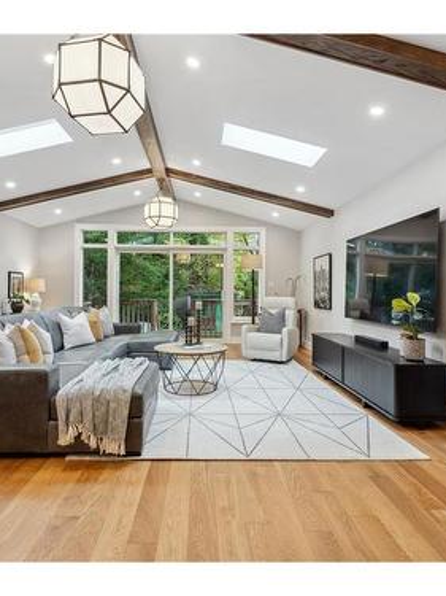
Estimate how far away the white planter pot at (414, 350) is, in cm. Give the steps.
Edges: (400, 349), (426, 349)
Actual span ~ 22.7 cm
Apparent span = 426 - 400 = 26 px
Focal length ~ 380 px
Distance from the camera = focal length * actual span / apparent span = 380 * 22.7 / 26 = 331.8 cm
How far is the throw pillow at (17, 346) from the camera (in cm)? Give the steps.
Edges: (11, 325), (23, 363)
Actual span ~ 34.3 cm
Apparent span = sqrt((23 - 11)**2 + (363 - 325)**2) = 40 px
Distance from the camera = focal length * actual span / apparent span = 380 * 34.3 / 40 = 325.8 cm
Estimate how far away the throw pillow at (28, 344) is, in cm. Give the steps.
Edges: (23, 325), (37, 364)
Actual span ~ 35.7 cm
Apparent span = sqrt((37 - 23)**2 + (364 - 325)**2) = 41 px
Distance from the camera = focal length * actual span / apparent span = 380 * 35.7 / 41 = 330.9 cm
